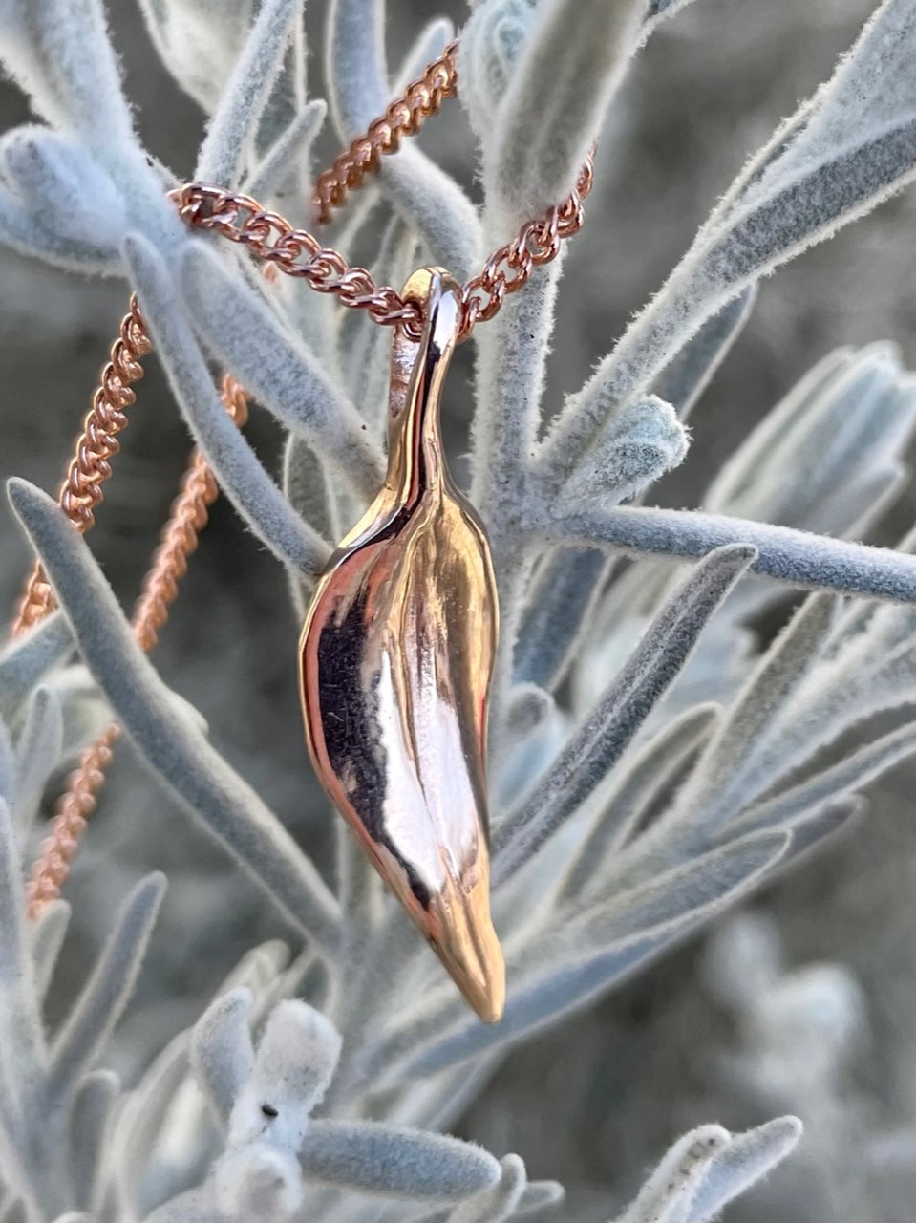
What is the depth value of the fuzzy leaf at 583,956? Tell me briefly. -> Somewhere near 3 inches.
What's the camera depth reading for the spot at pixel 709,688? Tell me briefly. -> 3 inches from the camera.
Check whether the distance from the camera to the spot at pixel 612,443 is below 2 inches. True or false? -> false
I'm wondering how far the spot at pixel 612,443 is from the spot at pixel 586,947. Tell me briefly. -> That's roughly 1 inch.
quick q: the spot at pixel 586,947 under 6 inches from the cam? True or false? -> true
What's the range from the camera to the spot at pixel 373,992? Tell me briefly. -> Looks like 3 inches.
